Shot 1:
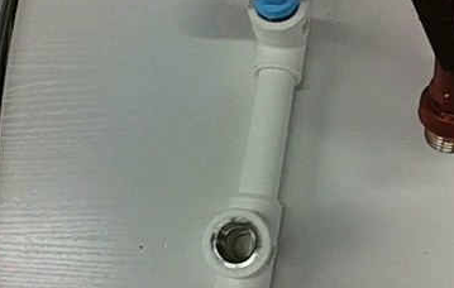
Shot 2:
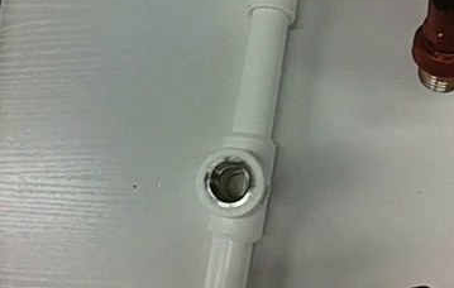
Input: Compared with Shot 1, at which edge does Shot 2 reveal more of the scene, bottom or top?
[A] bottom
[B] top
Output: A
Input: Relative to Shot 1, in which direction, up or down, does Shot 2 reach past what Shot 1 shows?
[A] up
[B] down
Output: B
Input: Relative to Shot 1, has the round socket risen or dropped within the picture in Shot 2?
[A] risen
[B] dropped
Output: A
